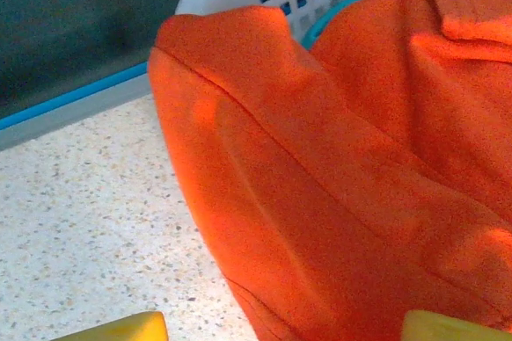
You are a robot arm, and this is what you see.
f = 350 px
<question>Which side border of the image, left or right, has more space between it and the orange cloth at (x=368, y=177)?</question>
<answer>Left</answer>
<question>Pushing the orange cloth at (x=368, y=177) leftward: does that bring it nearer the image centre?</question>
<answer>Yes</answer>
